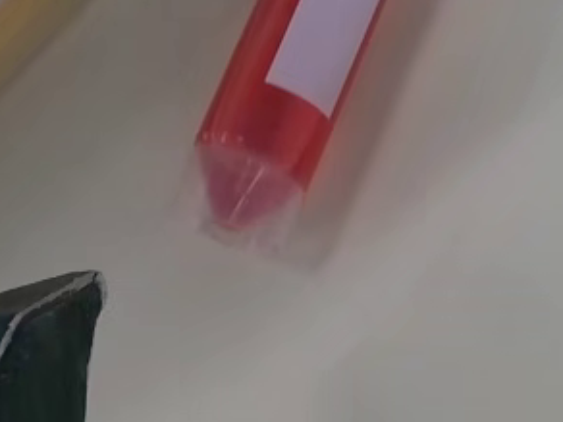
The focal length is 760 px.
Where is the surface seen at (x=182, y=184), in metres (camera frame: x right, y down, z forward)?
(-0.024, -0.007, 0.184)

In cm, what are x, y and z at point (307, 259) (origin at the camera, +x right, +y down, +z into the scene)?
(0.6, 1.1, 18.0)

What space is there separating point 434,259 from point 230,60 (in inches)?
2.63

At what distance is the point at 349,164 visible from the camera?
0.19 m

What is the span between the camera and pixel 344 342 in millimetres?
174

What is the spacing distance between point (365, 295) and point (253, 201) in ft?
0.12

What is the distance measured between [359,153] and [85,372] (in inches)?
4.30

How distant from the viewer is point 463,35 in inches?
7.75

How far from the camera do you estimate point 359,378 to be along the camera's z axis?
0.555ft

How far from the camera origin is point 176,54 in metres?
0.19

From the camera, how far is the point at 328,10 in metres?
0.17

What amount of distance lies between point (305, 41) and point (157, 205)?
2.07 inches

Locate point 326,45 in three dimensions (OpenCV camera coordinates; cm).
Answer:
(1.0, -3.7, 16.8)

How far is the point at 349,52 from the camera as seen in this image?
0.17 m

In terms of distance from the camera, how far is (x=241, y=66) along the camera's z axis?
167mm

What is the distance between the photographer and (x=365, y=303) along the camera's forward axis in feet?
0.58

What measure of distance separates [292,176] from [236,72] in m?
0.03
